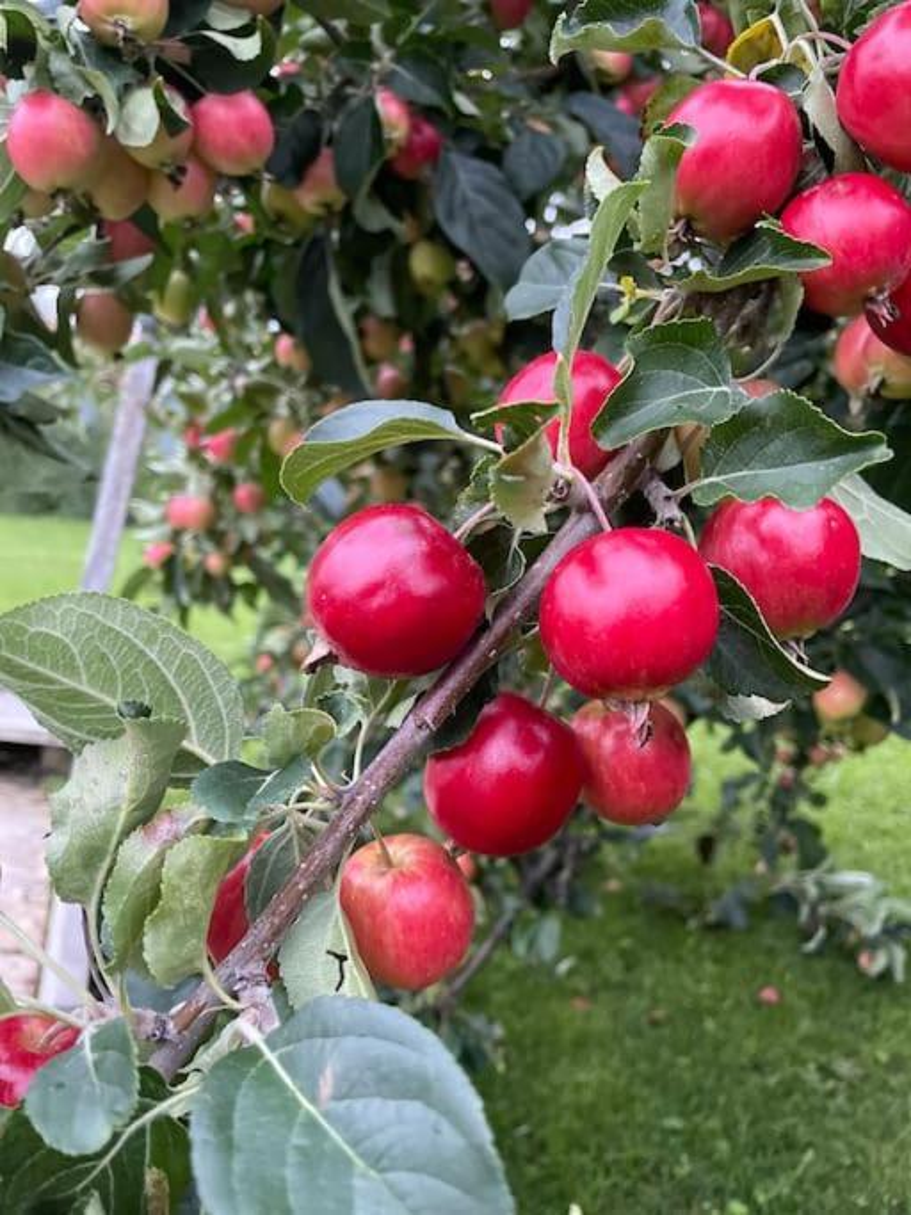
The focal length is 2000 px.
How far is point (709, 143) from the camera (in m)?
0.741
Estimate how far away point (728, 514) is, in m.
0.725
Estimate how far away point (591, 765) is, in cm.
78.1
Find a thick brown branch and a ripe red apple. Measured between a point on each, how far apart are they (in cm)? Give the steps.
Thick brown branch: at (397, 760), depth ≈ 68.8 cm
Ripe red apple: at (394, 591), depth ≈ 67.9 cm
Offset in the image plane ≈ 5.8 cm
Depth offset = 68.8 − 67.9 = 0.9 cm
Distance = √(offset in the image plane² + depth offset²) = √(5.8² + 0.9²) = 5.9 cm
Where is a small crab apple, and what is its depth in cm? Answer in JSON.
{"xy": [628, 614], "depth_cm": 65.0}
